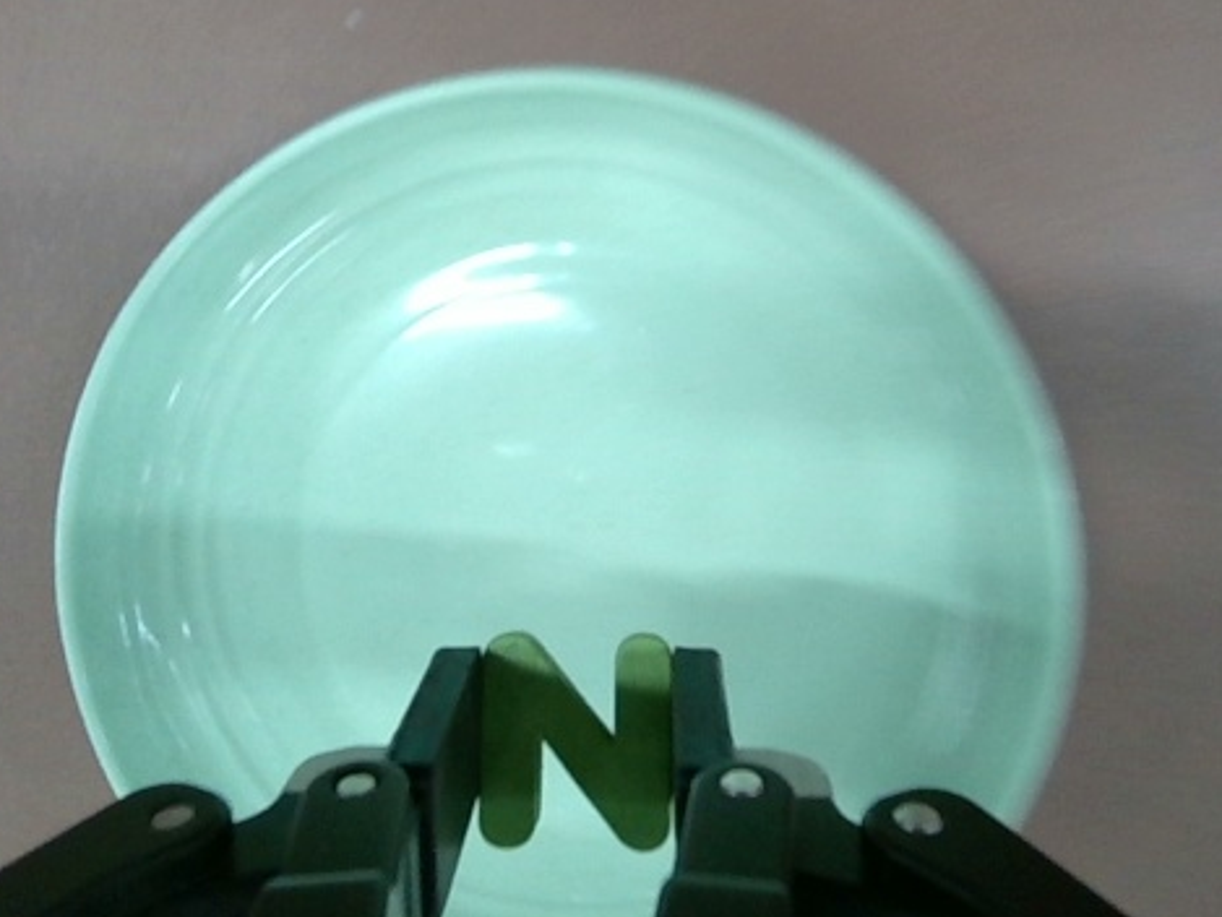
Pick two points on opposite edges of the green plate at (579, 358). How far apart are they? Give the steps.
Physical size: about 19.2 cm
Edge pixels: (72, 440), (1062, 447)
Size in pixels = sqrt((1062 - 72)^2 + (447 - 440)^2) = 990 px
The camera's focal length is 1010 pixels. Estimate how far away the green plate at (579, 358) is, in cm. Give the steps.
Depth = focal length * physical size / size in pixels = 1010 * 19.2 / 990 = 19.6 cm
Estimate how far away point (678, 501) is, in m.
0.215
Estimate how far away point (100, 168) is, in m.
0.222
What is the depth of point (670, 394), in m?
0.212
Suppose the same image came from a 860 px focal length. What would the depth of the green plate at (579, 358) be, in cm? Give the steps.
Depth = focal length * physical size / size in pixels = 860 * 19.2 / 990 = 16.7 cm
